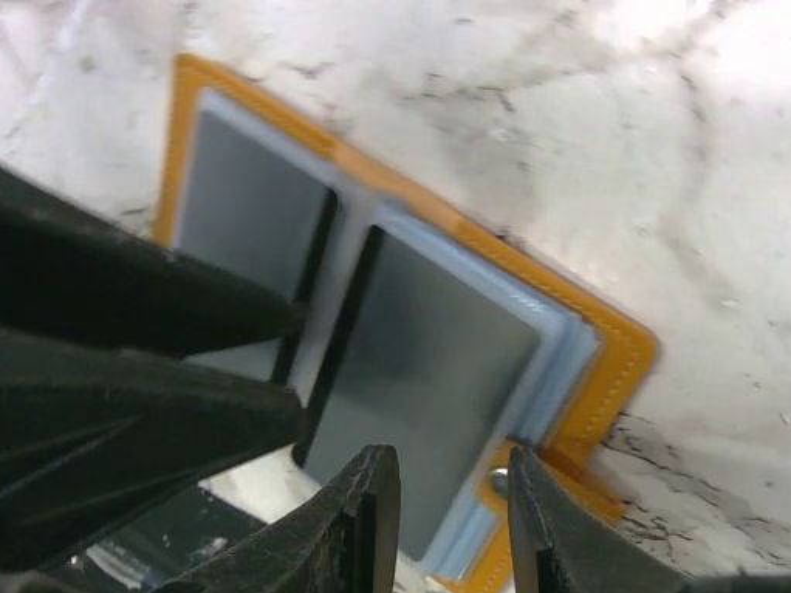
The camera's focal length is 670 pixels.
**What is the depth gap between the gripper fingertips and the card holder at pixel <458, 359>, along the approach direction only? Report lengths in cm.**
Close to 3cm.

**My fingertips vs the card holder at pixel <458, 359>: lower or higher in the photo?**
The fingertips are lower in the photo.

